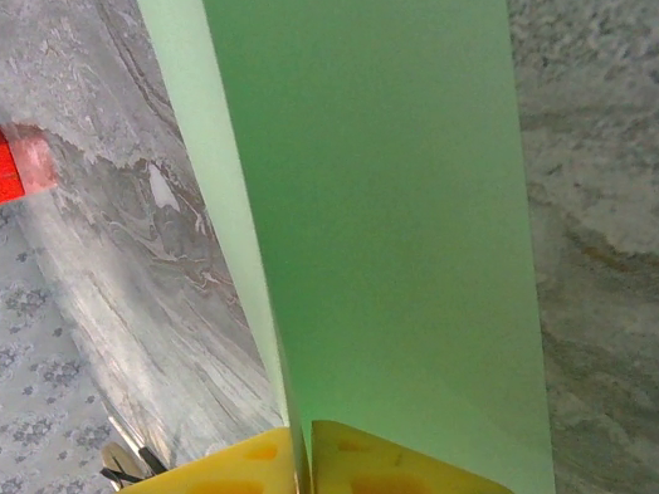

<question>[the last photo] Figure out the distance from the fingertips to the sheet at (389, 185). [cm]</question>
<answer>Approximately 5.1 centimetres.</answer>
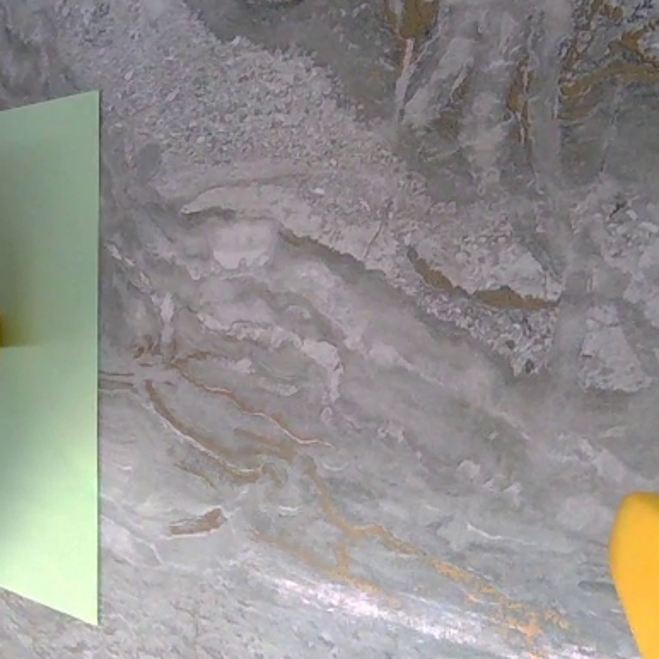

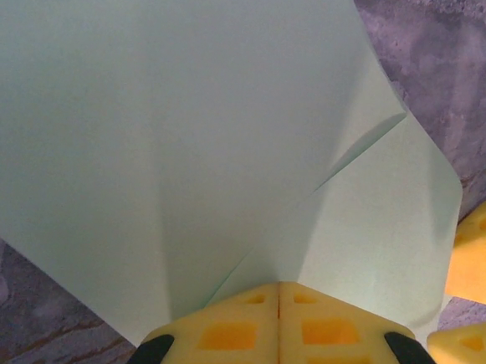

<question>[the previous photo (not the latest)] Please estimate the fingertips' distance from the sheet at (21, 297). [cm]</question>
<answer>Approximately 20.5 centimetres.</answer>
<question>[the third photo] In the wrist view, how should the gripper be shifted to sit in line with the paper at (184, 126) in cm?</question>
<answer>Left by 2.1 centimetres, up by 5.0 centimetres.</answer>
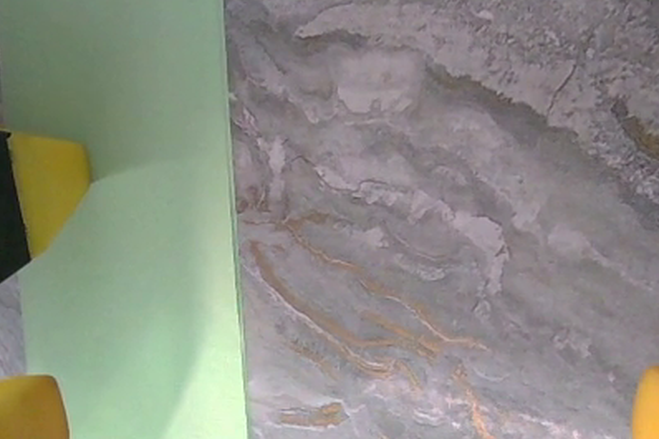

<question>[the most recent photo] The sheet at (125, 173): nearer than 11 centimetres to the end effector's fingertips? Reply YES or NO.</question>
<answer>NO.</answer>
